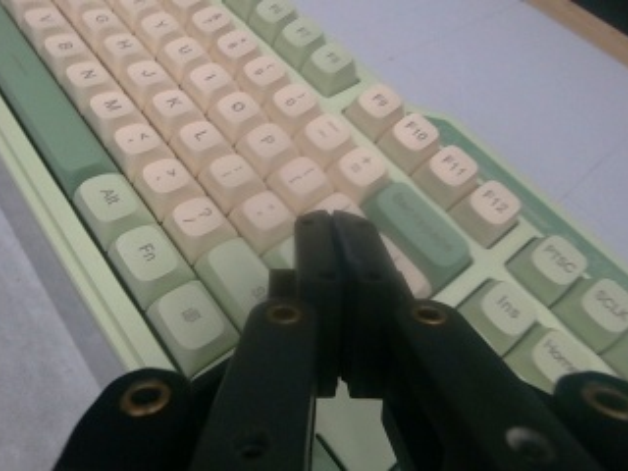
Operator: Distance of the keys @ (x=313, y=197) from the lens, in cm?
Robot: About 14.2 cm.
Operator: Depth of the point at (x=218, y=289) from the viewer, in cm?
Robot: 11.9 cm or so.
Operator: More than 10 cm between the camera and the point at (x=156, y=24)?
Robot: Yes
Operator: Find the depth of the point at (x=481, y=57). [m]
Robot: 0.268 m, roughly.
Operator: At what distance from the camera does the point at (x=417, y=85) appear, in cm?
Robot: The camera is 24.0 cm from the point at (x=417, y=85).
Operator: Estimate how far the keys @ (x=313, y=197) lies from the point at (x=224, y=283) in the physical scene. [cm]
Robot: About 4.3 cm, straight-line.
